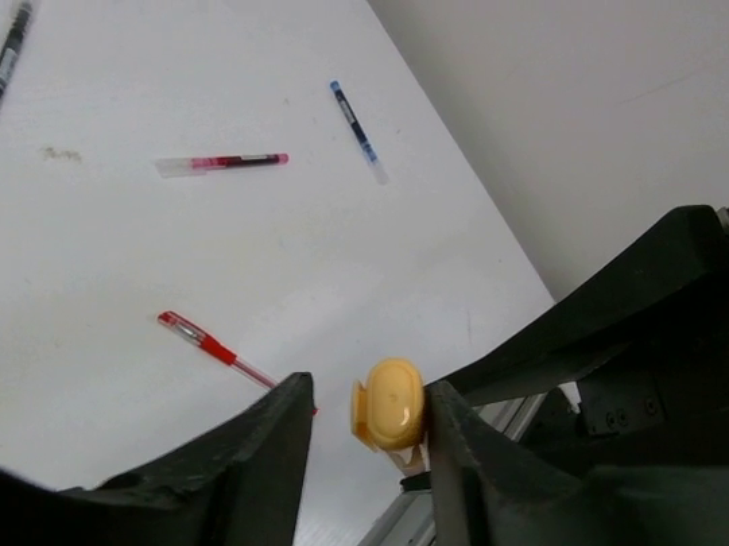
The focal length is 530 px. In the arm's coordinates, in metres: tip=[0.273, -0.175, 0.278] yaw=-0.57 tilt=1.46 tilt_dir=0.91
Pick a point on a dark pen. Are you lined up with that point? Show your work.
Dark pen: pixel (3, 73)
Where the gripper would land, going straight down: (366, 387)
Error right in the picture ≈ -0.155 m
Error up in the picture ≈ 0.290 m
Picture right, in the arm's axes = (cos(yaw), sin(yaw)) = (cos(-0.57), sin(-0.57)) = (0.842, -0.540)
Picture up, in the arm's axes = (-sin(yaw), cos(yaw)) = (0.540, 0.842)
Move = error right × picture right + error up × picture up = -0.155 × (0.842, -0.540) + 0.290 × (0.540, 0.842) = (0.026, 0.328) m
Target = tip + move = (0.273, -0.175) + (0.026, 0.328) = (0.299, 0.153) m
Distance to move = √(0.026² + 0.328²) = 0.329 m
Lined up (within 0.02 m)? 0.329 ≥ 0.02, so no
